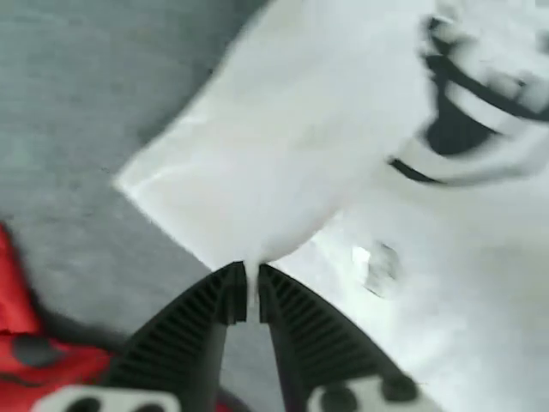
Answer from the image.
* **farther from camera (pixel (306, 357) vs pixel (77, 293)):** pixel (77, 293)
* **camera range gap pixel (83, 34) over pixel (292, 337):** 0.120 metres
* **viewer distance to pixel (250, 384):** 0.241 metres
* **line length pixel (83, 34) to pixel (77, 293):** 0.156 metres
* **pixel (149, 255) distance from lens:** 0.235 metres
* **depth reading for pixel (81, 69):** 0.219 metres
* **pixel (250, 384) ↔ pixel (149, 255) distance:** 0.101 metres
